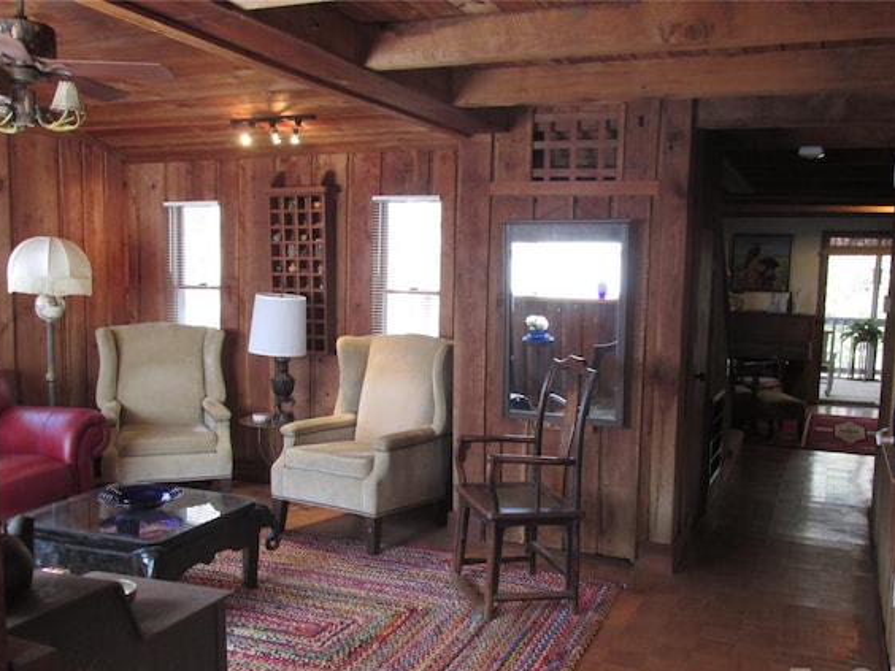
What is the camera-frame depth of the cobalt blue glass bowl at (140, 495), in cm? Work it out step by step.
Opposite edges: (98, 495), (180, 494)
Physical span across the view: about 33.1 cm
Span in the image = sqrt((180 - 98)^2 + (495 - 494)^2) = 82 px
Focal length: about 860 px
Distance = focal length * physical span / span in the image = 860 * 33.1 / 82 = 347.1 cm
